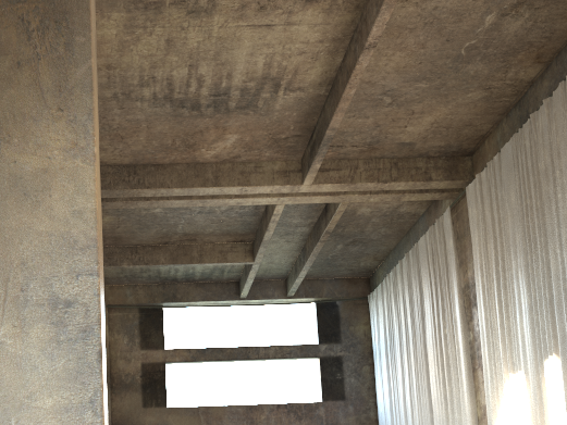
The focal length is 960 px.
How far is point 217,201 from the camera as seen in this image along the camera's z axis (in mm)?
20981

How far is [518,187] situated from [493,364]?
349cm

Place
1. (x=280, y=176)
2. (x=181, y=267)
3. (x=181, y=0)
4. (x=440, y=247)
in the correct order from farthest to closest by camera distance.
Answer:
(x=181, y=267) → (x=440, y=247) → (x=280, y=176) → (x=181, y=0)

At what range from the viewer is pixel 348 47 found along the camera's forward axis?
642 inches

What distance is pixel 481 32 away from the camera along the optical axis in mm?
16361

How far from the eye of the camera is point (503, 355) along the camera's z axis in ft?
61.2

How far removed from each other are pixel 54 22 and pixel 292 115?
13511mm

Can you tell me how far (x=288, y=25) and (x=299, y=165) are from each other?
5.37 metres

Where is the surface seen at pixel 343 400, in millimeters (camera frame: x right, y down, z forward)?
(1841, 5621, 28662)

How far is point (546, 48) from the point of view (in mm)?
17082

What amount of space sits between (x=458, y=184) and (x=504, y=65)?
13.5 feet

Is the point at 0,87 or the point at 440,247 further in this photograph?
the point at 440,247

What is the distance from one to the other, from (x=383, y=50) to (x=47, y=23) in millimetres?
11895

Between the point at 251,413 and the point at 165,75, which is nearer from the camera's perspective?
the point at 165,75

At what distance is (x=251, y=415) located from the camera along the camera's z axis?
92.2 feet

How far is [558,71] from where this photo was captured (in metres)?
17.3

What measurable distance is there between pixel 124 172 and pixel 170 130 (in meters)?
1.83

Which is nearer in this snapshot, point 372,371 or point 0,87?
point 0,87

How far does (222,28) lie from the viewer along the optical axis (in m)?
15.5

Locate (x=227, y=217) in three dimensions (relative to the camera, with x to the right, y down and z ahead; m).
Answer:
(-1.35, 0.14, 23.66)

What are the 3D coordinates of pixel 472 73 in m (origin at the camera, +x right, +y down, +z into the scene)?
(3.21, -2.31, 17.67)

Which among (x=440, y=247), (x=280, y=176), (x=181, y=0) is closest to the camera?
(x=181, y=0)

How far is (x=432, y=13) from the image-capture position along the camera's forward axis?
15685mm
